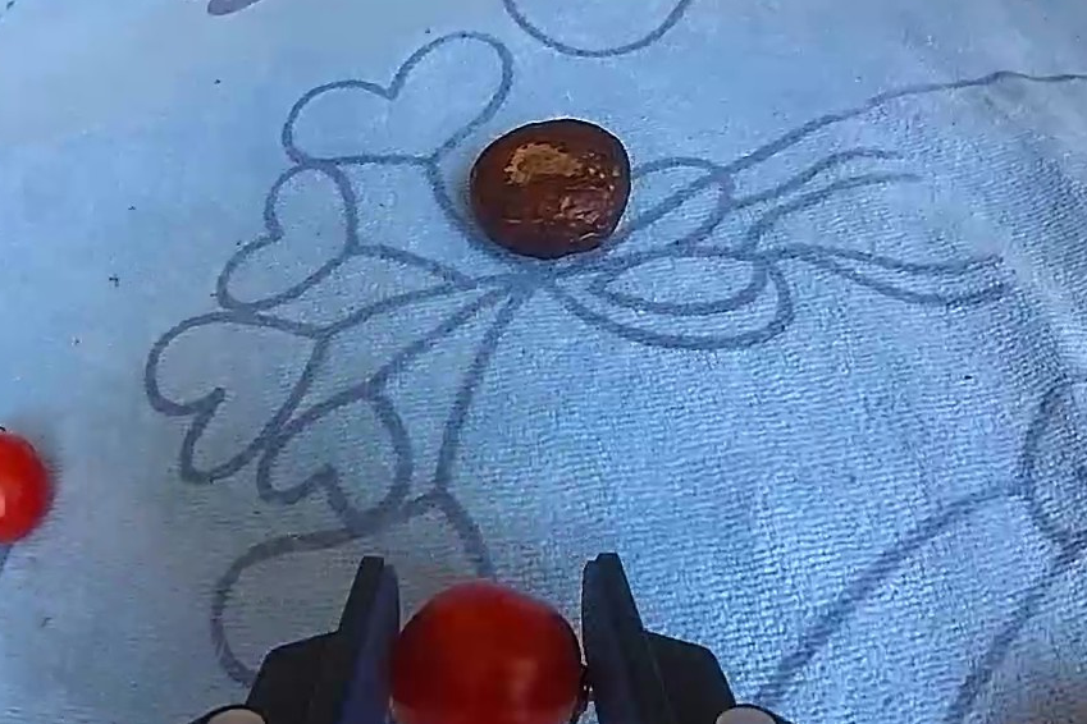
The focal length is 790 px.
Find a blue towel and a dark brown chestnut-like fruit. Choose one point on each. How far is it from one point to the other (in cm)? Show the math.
Blue towel: at (754, 367), depth ≈ 16.6 cm
Dark brown chestnut-like fruit: at (552, 188), depth ≈ 17.9 cm
Offset in the image plane ≈ 6.0 cm
Depth offset = 17.9 - 16.6 = 1.3 cm
Total distance = √(offset in the image plane² + depth offset²) = √(6.0² + 1.3²) = 6.1 cm
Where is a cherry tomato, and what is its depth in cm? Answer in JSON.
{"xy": [485, 670], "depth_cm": 10.0}
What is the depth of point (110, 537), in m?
0.17
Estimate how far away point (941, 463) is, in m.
0.14
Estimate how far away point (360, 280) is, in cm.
19.8
